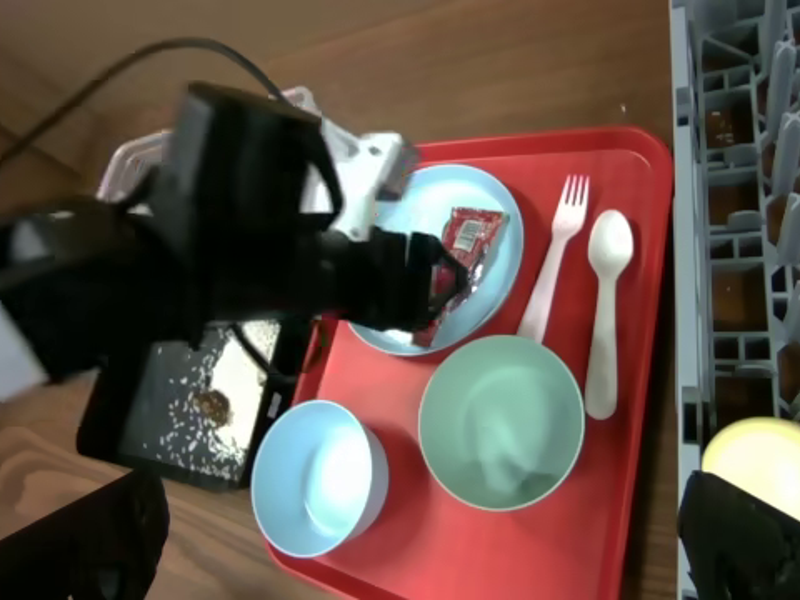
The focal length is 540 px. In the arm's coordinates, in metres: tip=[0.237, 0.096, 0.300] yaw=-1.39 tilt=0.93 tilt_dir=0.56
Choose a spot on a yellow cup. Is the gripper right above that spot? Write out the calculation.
Yellow cup: at (795, 485)
Going straight down, the gripper lands at: (636, 524)
Gap right in the picture ≈ 0.081 m
Gap up in the picture ≈ 0.015 m
Picture right, in the arm's axes = (cos(yaw), sin(yaw)) = (cos(-1.39), sin(-1.39)) = (0.180, -0.984)
Picture up, in the arm's axes = (-sin(yaw), cos(yaw)) = (0.984, 0.180)
Move = gap right × picture right + gap up × picture up = 0.081 × (0.180, -0.984) + 0.015 × (0.984, 0.180) = (0.029, -0.077) m
New position = tip + move = (0.237, 0.096) + (0.029, -0.077) = (0.266, 0.019) m
Length of the move = √(0.029² + (-0.077)²) = 0.082 m
Lined up (within 0.02 m)? 0.082 ≥ 0.02, so no
